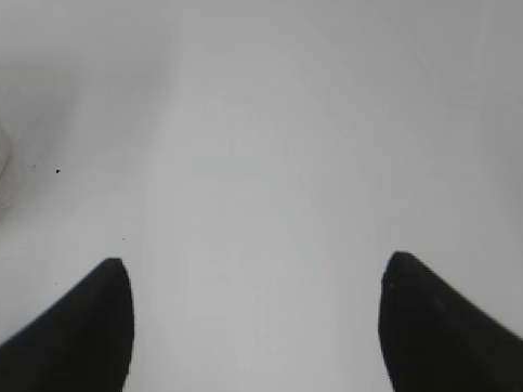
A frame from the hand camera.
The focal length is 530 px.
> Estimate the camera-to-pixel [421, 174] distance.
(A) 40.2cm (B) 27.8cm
(A) 40.2cm
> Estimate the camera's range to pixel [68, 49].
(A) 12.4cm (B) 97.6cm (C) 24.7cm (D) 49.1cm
(D) 49.1cm
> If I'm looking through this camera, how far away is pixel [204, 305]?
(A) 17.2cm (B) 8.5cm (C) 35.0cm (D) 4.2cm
(C) 35.0cm
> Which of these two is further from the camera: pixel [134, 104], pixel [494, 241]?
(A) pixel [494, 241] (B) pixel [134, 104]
(B) pixel [134, 104]
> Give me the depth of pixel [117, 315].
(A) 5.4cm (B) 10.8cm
(B) 10.8cm
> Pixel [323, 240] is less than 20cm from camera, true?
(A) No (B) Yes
(A) No
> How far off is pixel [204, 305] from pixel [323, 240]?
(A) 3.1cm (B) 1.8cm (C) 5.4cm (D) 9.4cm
(D) 9.4cm
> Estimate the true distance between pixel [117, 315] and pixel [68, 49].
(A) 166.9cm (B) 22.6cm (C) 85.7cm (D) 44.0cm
(D) 44.0cm
